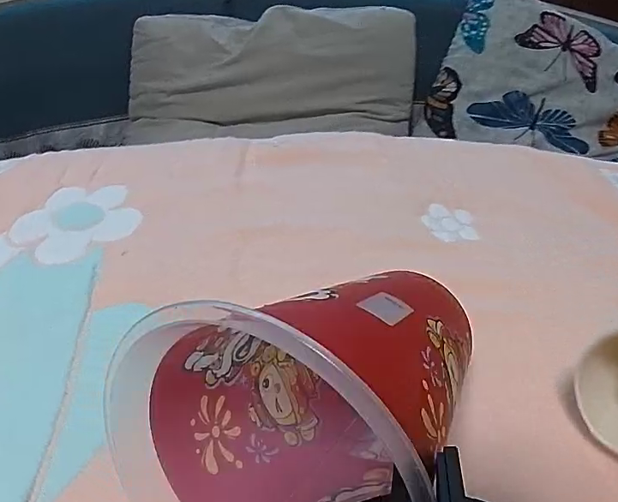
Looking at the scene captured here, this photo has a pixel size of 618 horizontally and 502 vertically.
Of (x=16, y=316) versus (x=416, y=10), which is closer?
(x=16, y=316)

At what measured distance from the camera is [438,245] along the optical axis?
0.329 m

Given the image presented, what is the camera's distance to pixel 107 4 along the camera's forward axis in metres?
1.010

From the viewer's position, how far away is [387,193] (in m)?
0.379

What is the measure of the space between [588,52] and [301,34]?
0.611 metres

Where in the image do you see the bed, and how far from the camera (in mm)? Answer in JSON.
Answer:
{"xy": [283, 200], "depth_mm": 365}

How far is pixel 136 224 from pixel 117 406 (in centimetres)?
23.0

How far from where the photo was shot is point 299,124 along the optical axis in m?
1.007

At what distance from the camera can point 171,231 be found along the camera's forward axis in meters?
0.333

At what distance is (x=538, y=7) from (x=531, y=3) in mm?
17

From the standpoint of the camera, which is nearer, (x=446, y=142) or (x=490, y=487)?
(x=490, y=487)

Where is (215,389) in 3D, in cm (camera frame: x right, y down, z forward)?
(-2.5, 3.5, 13.4)

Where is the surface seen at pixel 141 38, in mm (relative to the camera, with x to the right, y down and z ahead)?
(-365, -449, 1012)

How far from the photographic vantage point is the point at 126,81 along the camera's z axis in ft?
3.469

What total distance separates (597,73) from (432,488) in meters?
1.162

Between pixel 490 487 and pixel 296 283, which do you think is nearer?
pixel 490 487

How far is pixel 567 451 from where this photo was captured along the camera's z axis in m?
0.205

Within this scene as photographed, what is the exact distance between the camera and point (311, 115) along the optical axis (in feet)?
3.335

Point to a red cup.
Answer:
(327,406)
